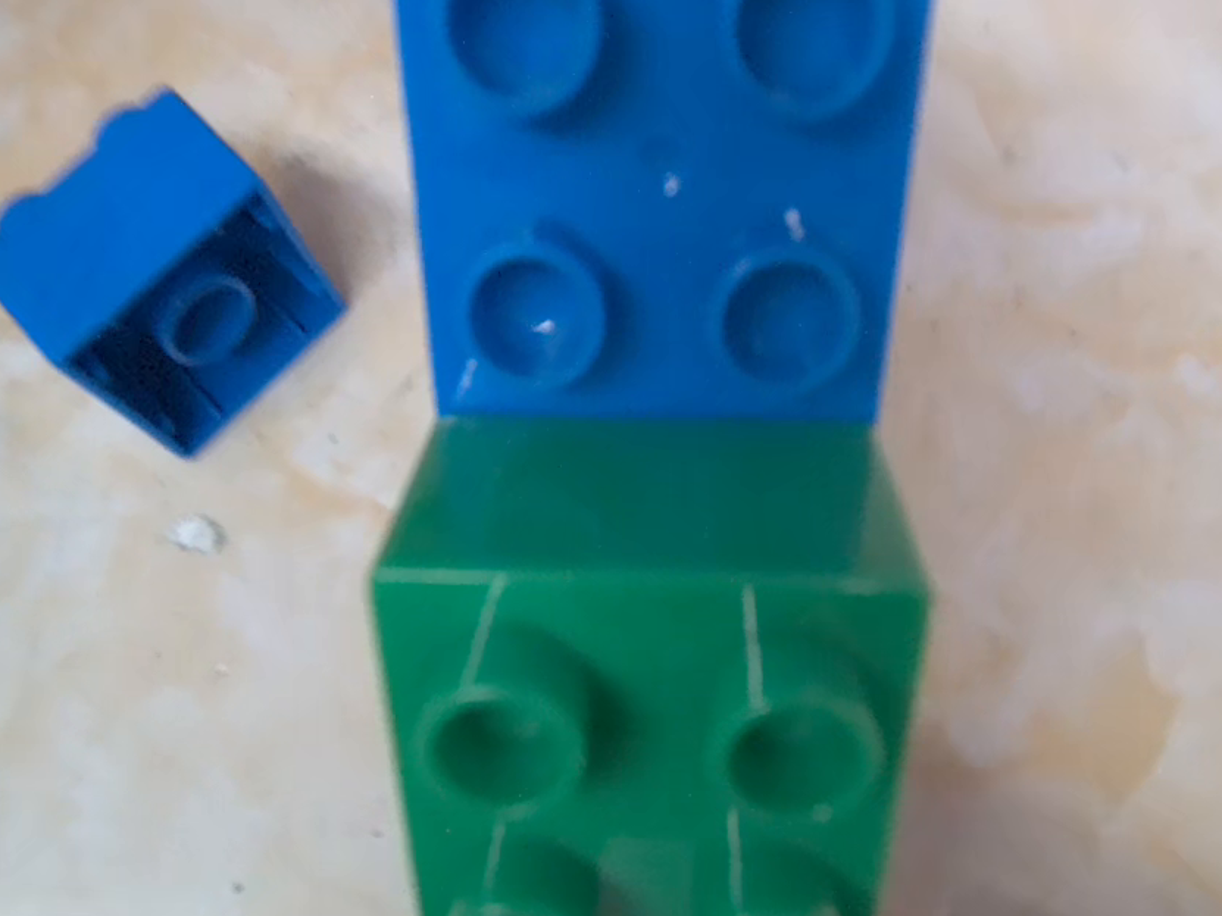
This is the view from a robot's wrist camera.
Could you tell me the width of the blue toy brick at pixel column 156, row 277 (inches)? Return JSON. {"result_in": 1.3}
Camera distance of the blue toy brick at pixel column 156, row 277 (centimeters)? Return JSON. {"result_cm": 11.7}
